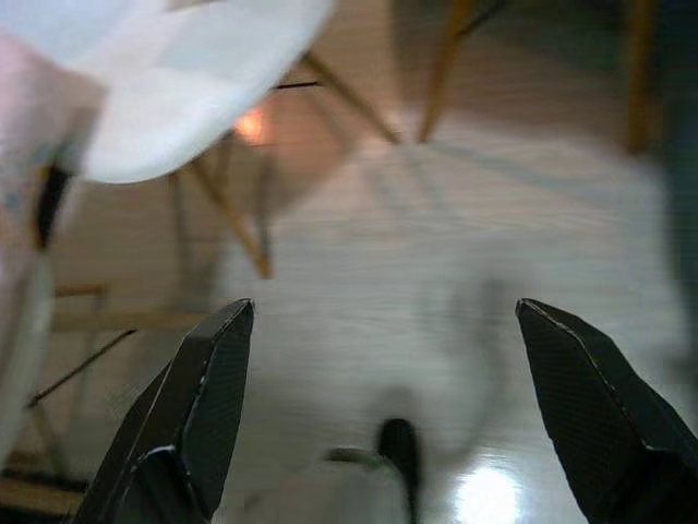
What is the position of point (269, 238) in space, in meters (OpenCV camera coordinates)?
(-0.152, -0.035, 0.842)

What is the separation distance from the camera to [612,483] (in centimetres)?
7.1

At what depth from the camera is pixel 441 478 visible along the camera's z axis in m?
0.623

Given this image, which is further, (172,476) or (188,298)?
(188,298)

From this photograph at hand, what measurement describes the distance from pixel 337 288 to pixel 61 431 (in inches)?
23.86

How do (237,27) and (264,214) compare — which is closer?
(237,27)

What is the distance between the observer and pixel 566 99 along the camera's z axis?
2.753 ft

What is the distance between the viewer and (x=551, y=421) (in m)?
0.092

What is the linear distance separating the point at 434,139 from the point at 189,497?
0.832 meters

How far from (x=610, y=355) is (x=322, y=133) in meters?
0.864

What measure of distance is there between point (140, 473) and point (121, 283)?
0.942m

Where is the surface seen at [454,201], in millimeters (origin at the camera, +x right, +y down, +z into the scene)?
(187, -100, 795)

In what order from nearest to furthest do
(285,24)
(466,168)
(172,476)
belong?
(172,476) → (285,24) → (466,168)

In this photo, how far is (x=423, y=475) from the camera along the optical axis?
2.060 feet

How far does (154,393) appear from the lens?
74 mm

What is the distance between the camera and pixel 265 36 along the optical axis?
505mm

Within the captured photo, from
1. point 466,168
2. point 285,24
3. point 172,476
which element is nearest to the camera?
point 172,476

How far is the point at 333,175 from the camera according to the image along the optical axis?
86.0 centimetres

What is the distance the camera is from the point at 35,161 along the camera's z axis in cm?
45.5

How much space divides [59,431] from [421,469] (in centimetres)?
69.9

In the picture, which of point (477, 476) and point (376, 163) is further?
point (376, 163)

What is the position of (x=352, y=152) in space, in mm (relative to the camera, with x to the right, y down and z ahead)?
(5, -205, 866)

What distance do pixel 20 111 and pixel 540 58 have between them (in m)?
0.858
